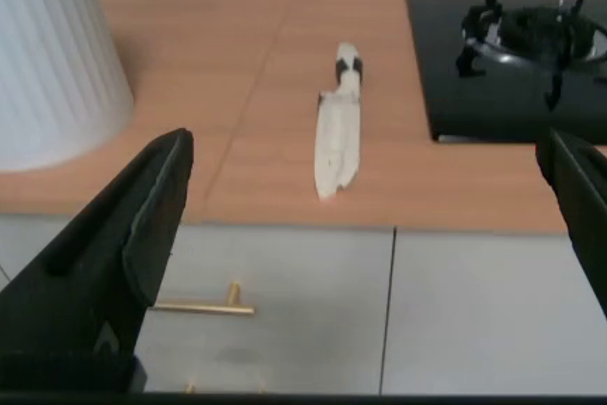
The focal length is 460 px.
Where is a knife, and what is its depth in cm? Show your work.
Location: (339, 135)
Endpoints: (316, 120), (359, 122)
Size in pixels = √((359 − 316)² + (122 − 120)²) = 43 px
Physical size ≈ 3.9 cm
Depth = focal length × physical size ÷ size in pixels = 460 × 3.9 ÷ 43 = 41.7 cm
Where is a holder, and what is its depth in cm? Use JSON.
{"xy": [6, 33], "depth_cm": 35.7}
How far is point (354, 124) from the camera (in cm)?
41.4
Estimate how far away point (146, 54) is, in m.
0.555
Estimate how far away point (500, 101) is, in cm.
45.2
